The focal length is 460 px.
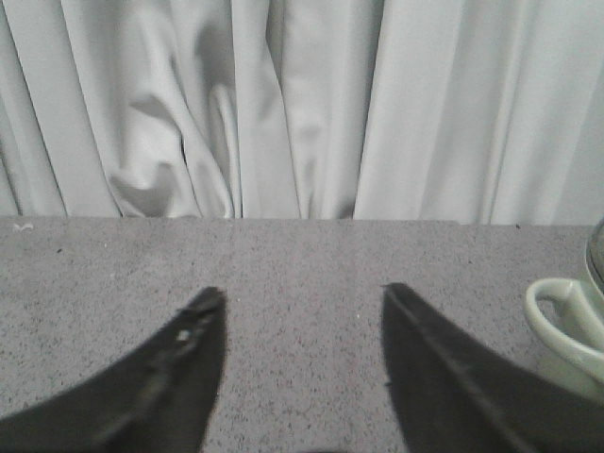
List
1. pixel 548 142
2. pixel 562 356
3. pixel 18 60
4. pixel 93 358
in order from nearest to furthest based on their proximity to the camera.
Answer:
pixel 562 356 → pixel 93 358 → pixel 18 60 → pixel 548 142

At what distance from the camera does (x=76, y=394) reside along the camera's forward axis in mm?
67

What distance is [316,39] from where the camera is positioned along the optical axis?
0.538 metres

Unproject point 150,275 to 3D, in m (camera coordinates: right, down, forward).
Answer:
(-0.162, 0.072, 0.498)

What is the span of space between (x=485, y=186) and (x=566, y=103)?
136mm

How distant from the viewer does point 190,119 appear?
575 millimetres

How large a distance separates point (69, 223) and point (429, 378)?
0.597 meters

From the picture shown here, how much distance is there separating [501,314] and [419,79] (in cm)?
26.9

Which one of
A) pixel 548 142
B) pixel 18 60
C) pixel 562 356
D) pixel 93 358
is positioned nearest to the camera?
pixel 562 356

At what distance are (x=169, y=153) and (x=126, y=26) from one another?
162 mm

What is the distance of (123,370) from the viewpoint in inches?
2.93

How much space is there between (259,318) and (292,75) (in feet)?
0.976

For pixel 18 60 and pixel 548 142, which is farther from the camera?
pixel 548 142

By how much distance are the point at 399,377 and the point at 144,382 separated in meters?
0.059

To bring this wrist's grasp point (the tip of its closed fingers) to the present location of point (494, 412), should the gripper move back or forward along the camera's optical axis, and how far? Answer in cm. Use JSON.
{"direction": "back", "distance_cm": 5.0}

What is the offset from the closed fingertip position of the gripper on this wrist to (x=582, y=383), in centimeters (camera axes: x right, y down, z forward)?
(14.7, 5.9, 13.0)

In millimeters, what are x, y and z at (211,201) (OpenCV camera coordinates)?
(-120, -8, 616)

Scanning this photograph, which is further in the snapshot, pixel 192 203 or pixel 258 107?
pixel 192 203

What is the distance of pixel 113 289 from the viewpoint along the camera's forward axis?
0.473 m

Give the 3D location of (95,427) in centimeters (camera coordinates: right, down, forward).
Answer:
(-2.5, 2.7, 5.7)

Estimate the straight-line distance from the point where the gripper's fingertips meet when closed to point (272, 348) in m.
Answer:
0.298

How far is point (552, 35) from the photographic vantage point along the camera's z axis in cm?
52.3

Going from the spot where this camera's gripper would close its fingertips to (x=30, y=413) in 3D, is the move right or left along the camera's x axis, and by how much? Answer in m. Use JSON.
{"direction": "left", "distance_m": 0.035}

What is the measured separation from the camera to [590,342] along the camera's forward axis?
0.811 ft

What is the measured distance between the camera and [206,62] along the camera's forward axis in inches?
21.66

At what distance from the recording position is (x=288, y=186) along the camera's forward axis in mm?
606
